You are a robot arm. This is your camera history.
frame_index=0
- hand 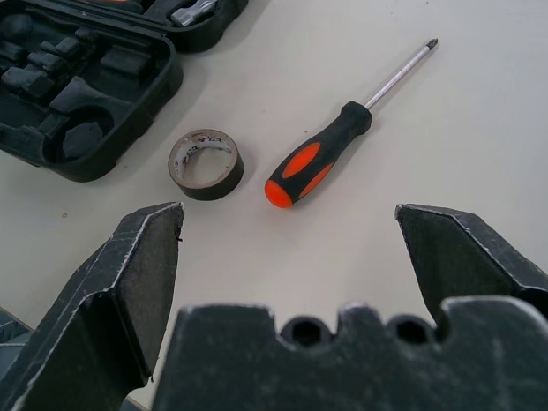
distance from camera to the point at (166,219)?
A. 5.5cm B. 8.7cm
B
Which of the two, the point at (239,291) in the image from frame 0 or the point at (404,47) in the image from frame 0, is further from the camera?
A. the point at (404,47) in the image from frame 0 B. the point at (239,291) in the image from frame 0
A
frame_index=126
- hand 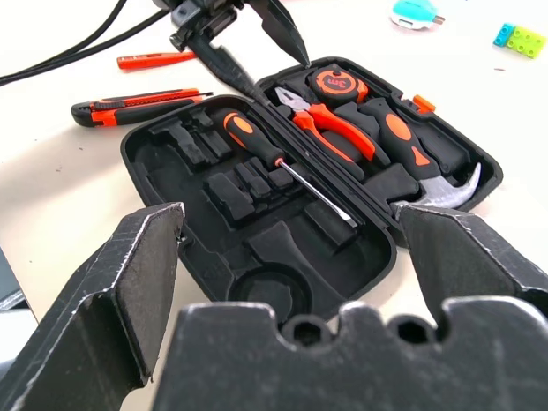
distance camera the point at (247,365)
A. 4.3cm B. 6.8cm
A
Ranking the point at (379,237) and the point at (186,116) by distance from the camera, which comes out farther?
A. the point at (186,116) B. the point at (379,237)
A
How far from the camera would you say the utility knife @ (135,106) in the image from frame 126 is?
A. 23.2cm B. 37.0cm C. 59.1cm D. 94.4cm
B
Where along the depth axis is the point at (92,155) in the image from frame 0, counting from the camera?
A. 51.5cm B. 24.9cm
B
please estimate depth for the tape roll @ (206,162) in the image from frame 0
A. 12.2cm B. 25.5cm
B
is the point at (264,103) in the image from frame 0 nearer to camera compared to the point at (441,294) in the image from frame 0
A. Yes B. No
B
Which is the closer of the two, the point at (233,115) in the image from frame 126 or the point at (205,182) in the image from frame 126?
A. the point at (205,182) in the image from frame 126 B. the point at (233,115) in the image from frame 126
A
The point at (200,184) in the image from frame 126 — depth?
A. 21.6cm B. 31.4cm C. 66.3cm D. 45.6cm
B
